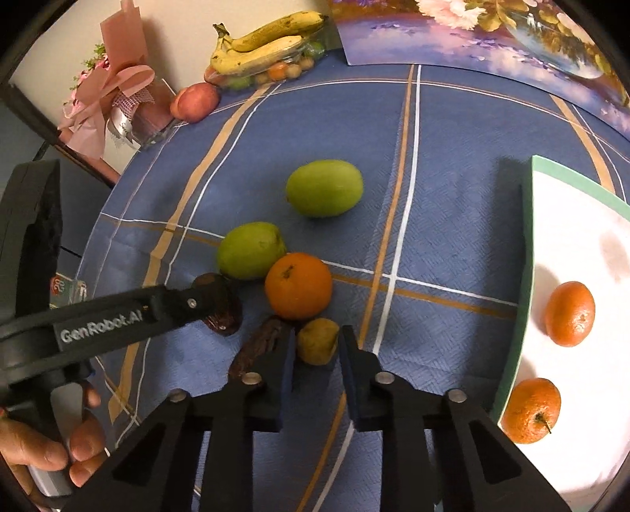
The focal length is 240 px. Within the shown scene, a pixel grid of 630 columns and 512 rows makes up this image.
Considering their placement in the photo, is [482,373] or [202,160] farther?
[202,160]

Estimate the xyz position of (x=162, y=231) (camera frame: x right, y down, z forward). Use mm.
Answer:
(-174, -45, 237)

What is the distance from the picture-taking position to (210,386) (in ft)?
0.497

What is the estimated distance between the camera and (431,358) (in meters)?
0.113

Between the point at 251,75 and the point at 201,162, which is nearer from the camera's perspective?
the point at 201,162

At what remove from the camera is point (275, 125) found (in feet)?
0.749

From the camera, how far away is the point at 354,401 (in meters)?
0.072

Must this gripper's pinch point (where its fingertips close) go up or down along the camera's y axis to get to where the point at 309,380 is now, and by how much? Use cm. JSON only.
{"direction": "down", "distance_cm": 2.8}

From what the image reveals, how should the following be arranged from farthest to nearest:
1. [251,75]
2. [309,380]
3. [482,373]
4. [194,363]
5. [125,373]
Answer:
1. [251,75]
2. [125,373]
3. [194,363]
4. [309,380]
5. [482,373]

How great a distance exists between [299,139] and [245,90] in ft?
0.773

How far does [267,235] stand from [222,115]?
29.1 centimetres

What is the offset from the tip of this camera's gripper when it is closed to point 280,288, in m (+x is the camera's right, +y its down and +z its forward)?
(-0.019, -0.027, -0.003)

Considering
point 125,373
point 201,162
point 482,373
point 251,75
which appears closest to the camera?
point 482,373

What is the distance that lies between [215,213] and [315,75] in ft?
0.790

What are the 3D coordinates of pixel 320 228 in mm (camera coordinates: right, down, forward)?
(4, -29, 164)

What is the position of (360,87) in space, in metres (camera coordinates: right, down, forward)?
(0.052, -0.203, 0.209)

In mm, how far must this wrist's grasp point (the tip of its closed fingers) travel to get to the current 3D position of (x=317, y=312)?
14

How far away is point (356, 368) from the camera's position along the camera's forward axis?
0.085m

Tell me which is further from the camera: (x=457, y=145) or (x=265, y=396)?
(x=457, y=145)

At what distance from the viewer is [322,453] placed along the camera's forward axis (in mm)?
112

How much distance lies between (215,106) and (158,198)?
198mm

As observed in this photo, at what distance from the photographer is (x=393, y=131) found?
0.560 ft

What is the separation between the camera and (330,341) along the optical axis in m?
0.122

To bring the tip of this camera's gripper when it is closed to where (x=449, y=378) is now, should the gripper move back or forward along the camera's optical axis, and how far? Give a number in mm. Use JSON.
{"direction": "back", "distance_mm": 24}

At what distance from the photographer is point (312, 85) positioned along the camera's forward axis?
24.4cm

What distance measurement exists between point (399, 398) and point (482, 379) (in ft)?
0.243

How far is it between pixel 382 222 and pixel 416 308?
59 millimetres
